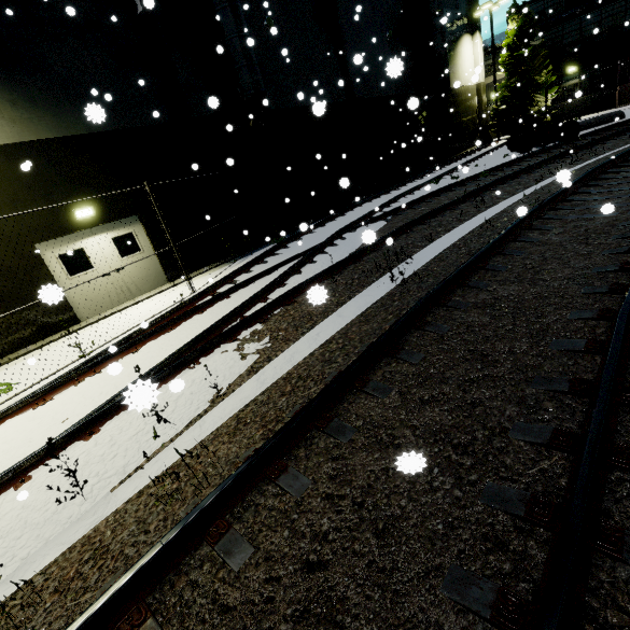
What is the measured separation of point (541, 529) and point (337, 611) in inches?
50.1

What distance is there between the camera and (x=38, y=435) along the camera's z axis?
464 centimetres

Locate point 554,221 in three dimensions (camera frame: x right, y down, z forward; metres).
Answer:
(4.82, -1.88, 6.95)

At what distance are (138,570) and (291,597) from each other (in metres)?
1.03

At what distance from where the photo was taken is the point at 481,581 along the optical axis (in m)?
1.86

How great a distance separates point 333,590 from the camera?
6.71ft

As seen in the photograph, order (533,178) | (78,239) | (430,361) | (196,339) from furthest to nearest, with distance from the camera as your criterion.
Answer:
(533,178) → (78,239) → (196,339) → (430,361)

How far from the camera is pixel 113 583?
2214 millimetres

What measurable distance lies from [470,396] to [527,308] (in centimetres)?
183

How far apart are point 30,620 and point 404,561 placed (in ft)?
8.65

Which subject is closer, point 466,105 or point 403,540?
point 403,540

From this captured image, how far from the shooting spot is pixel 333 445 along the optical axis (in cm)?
308

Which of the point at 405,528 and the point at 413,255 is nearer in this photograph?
the point at 405,528

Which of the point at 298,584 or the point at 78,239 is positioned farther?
the point at 78,239

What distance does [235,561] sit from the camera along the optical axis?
2.35 meters

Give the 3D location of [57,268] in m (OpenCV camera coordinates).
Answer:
(-7.51, -1.34, 10.04)

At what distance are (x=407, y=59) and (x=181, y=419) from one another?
1055 inches

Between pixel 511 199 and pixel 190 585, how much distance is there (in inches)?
451

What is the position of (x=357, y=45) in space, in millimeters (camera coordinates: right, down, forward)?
(2295, -14667, 18791)

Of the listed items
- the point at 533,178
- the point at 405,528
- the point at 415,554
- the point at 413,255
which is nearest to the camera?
the point at 415,554

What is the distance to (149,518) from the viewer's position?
2.94 m

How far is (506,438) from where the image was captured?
2659 millimetres

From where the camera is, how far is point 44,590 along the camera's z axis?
2633mm
